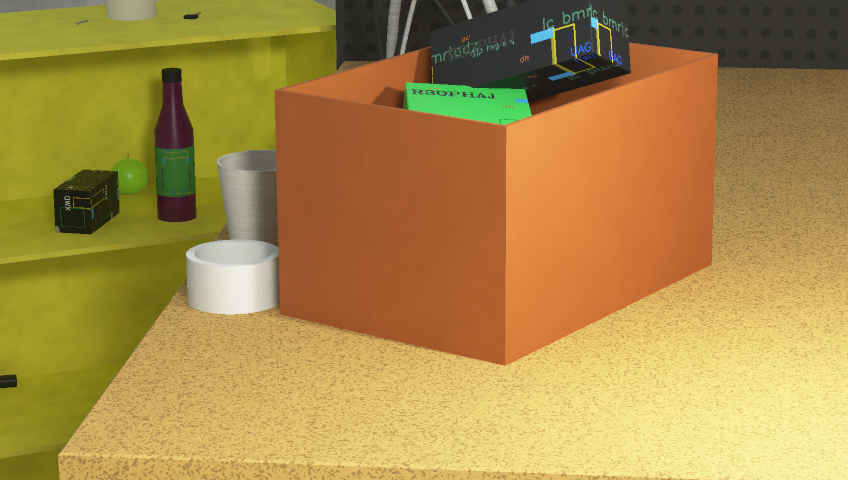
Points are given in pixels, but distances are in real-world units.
distance from pixel (494, 341) to pixel (644, 115) is roughly 0.3 meters
The distance from the camera to pixel (200, 228) is 3.4 meters.
The depth of the box seen at (535, 47) is 2.2 meters.
Pixel (535, 109) and the box seen at (535, 47) sit about 0.2 meters from each other.
The distance between the lens and pixel (535, 109) is 2.4 meters.
The distance from the camera to pixel (259, 441) is 1.9 meters.
Pixel (731, 175) appears at a camera distance of 2.7 meters.
